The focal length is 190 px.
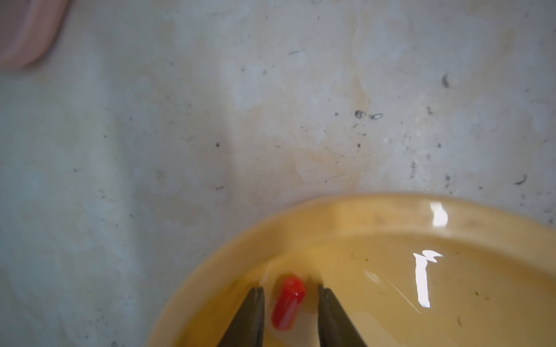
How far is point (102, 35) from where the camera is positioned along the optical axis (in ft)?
0.30

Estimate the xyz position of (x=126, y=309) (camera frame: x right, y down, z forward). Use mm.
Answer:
(-91, 68, 112)

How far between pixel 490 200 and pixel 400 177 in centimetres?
3.9

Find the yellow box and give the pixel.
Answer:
(391, 213)

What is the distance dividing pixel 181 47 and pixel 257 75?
0.04m

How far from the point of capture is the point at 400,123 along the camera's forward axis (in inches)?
3.30

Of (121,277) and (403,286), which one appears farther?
(121,277)

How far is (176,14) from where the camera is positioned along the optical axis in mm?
88

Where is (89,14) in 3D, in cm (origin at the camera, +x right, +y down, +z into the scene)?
(-9.2, -7.5, 9.2)

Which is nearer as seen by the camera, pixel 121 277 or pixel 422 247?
pixel 422 247

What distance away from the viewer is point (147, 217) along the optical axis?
0.10 m

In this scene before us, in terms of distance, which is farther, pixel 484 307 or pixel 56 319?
pixel 56 319

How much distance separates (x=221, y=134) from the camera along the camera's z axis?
0.09 metres

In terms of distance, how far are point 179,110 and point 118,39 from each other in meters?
0.04

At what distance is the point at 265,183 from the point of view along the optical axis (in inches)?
3.68

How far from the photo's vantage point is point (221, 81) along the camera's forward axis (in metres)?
0.09

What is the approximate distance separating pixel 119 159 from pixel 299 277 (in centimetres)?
10.7

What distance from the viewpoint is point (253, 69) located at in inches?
3.45
